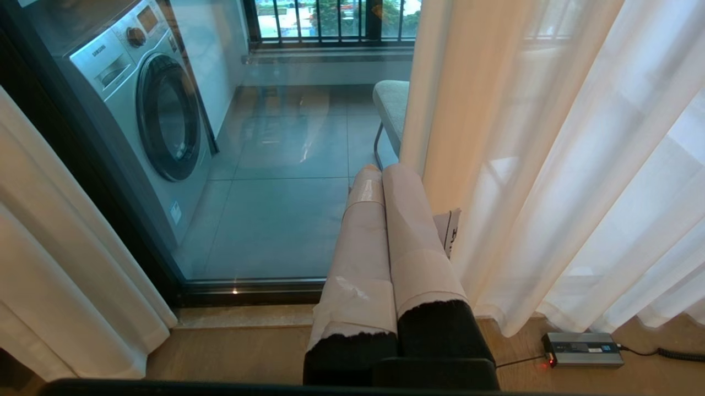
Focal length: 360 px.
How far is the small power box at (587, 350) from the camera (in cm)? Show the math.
True size ≈ 23.4 cm
Opposite edges: (544, 349), (619, 351)
Size in pixels = sqrt((619 - 544)^2 + (351 - 349)^2) = 75 px
Distance from the camera = focal length * true size / size in pixels = 360 * 23.4 / 75 = 112.3 cm
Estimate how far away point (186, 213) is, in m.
1.021
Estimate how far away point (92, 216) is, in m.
0.831
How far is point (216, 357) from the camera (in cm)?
119.2
